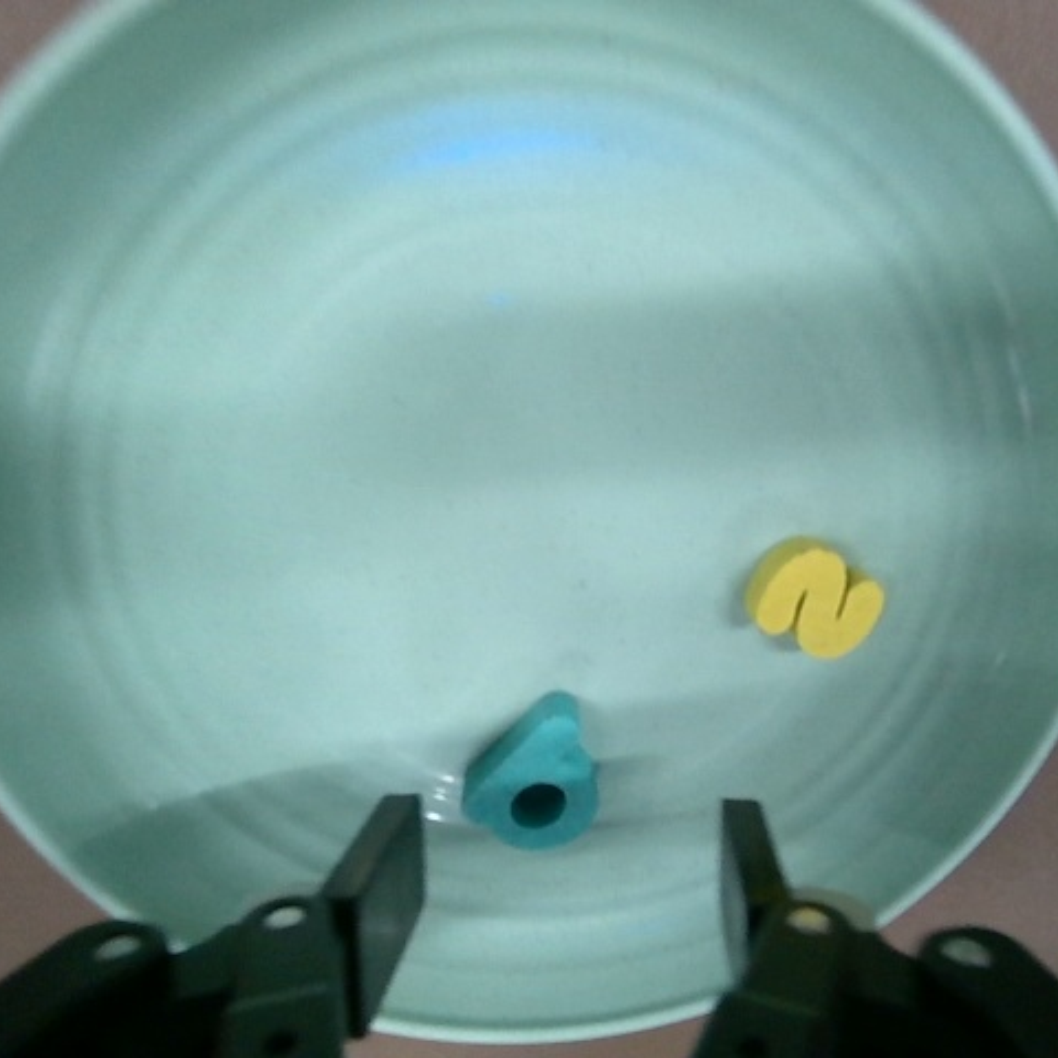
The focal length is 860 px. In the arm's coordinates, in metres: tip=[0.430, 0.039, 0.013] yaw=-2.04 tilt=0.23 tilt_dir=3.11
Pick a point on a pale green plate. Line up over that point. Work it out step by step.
Pale green plate: pixel (397, 358)
Spot straight below the gripper: (572, 805)
Error right in the picture ~ -0.026 m
Error up in the picture ~ 0.091 m
Picture right, in the arm's axes = (cos(yaw), sin(yaw)) = (cos(-2.04), sin(-2.04)) = (-0.452, -0.892)
Picture up, in the arm's axes = (-sin(yaw), cos(yaw)) = (0.892, -0.452)
Move = error right * picture right + error up * picture up = -0.026 * (-0.452, -0.892) + 0.091 * (0.892, -0.452) = (0.093, -0.018) m
Target = tip + move = (0.430, 0.039) + (0.093, -0.018) = (0.523, 0.021) m
Length of the move = sqrt(0.093**2 + (-0.018)**2) = 0.095 m
Lined up already (within 0.02 m)? 0.095 >= 0.02, so no
